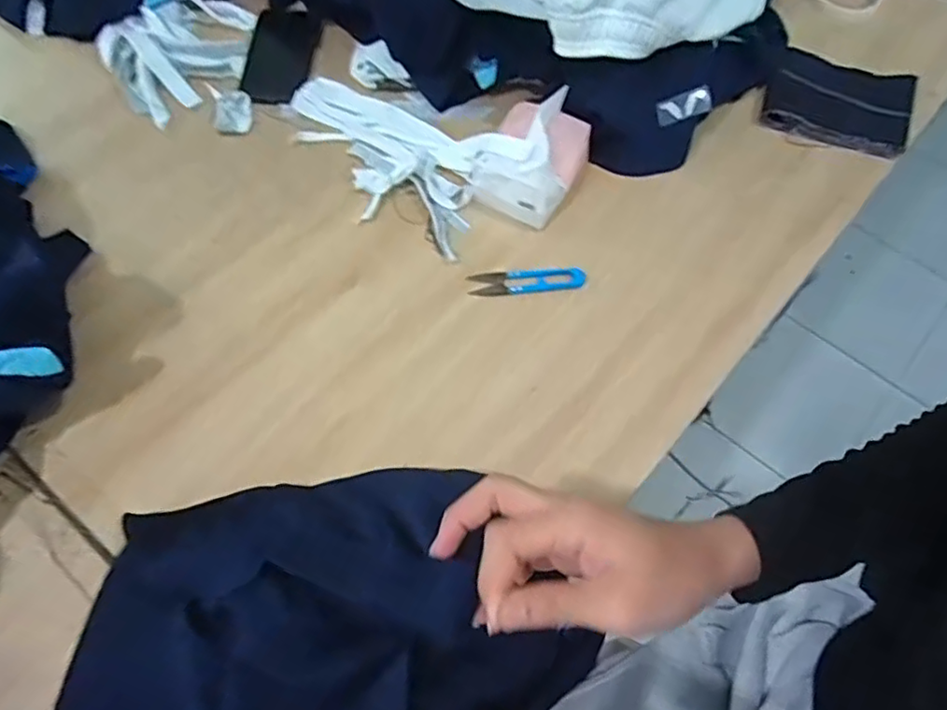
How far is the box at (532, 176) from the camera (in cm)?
66.7
